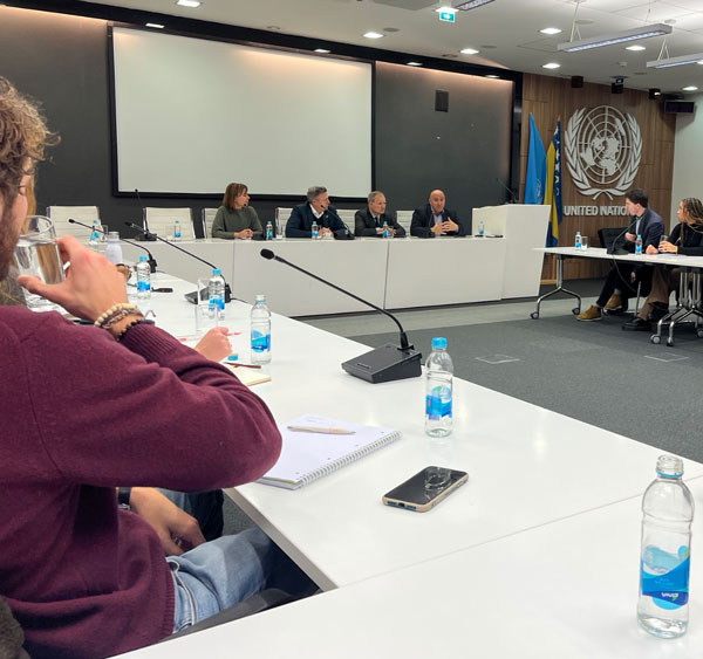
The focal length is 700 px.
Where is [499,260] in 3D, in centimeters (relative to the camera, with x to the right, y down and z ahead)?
(164, -76, 771)

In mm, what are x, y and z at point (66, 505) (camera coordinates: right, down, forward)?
(-330, 203, 807)

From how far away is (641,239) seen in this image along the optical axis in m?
6.93

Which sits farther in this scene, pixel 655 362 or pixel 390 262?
pixel 390 262

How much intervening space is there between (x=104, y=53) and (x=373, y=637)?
24.8 feet

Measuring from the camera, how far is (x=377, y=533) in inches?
42.8

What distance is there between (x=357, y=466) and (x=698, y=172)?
1219 cm

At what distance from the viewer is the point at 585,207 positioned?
1107 centimetres

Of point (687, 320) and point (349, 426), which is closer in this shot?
point (349, 426)

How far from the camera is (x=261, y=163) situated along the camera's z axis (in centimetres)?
816

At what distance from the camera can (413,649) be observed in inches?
30.8

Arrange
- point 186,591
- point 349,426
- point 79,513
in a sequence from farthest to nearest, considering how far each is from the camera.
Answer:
point 349,426
point 186,591
point 79,513

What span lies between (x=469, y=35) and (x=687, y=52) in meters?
3.02

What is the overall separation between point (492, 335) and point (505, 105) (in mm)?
5268

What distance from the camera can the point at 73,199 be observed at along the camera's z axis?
724 centimetres

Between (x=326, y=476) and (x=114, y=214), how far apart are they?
22.2ft

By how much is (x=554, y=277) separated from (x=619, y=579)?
10220 mm

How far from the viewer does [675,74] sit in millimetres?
9992

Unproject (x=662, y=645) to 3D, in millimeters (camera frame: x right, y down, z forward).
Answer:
(353, 359, 791)

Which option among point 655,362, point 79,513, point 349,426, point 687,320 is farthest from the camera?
point 687,320

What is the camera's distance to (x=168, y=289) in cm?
373

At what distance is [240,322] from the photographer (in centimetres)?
288

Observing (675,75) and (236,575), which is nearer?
(236,575)
